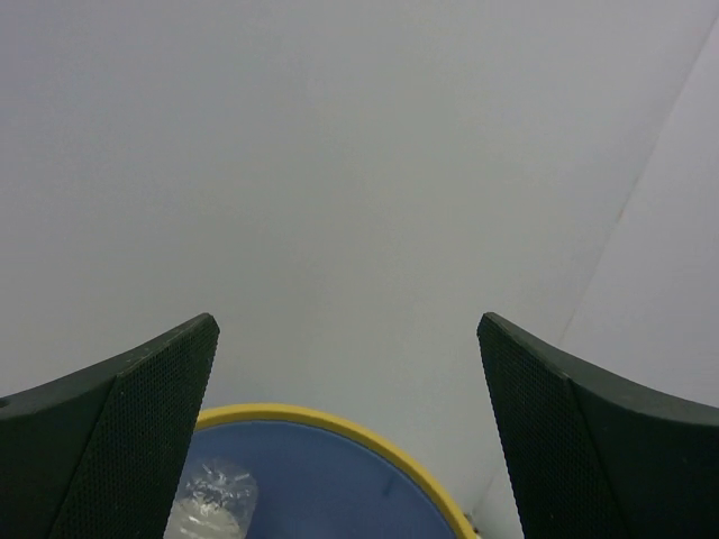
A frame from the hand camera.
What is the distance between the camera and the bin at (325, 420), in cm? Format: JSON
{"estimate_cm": 35.4}
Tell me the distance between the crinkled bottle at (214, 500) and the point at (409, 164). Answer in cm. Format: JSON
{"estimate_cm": 30.1}
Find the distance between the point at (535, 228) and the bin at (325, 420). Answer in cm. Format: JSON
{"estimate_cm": 33.0}
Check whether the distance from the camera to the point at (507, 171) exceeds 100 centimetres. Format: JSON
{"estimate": false}
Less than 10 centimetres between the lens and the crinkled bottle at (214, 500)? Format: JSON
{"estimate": false}
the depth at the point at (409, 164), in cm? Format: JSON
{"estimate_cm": 39.0}
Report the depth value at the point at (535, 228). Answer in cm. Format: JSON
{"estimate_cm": 51.4}
